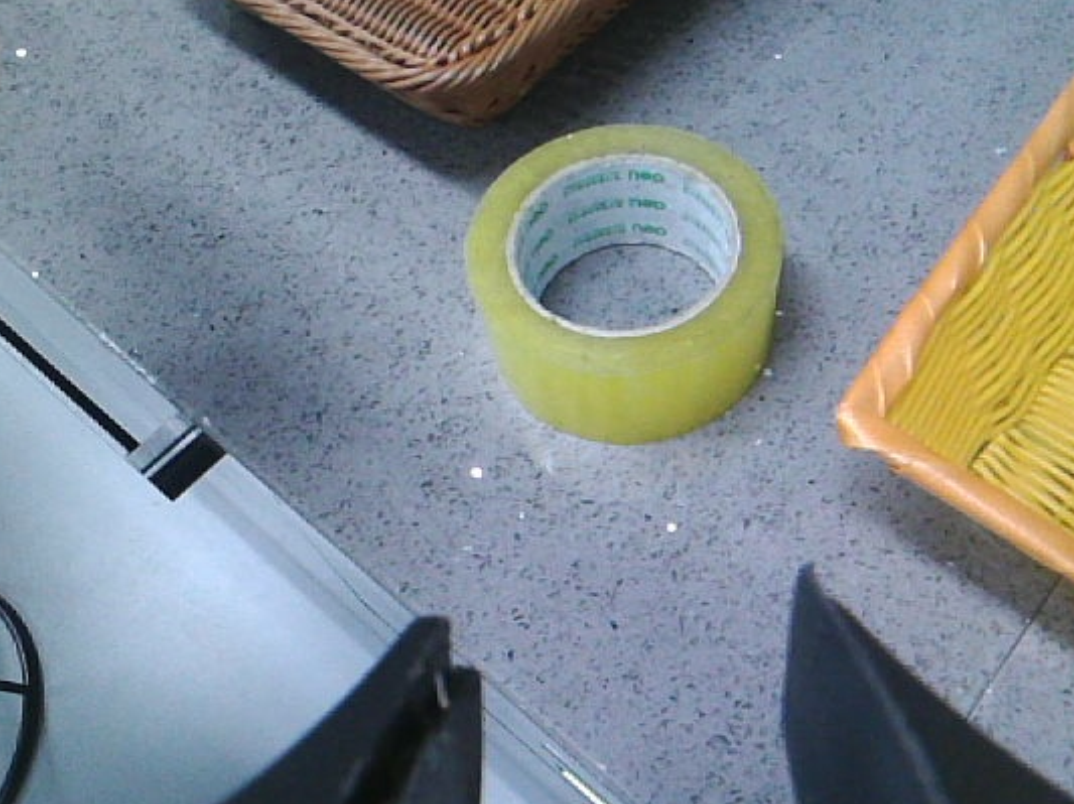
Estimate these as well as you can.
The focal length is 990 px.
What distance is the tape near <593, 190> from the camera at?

approximately 14.9 inches

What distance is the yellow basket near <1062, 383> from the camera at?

approximately 13.7 inches

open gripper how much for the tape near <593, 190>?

approximately 4.1 inches

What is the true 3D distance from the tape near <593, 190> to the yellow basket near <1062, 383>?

approximately 7.2 inches

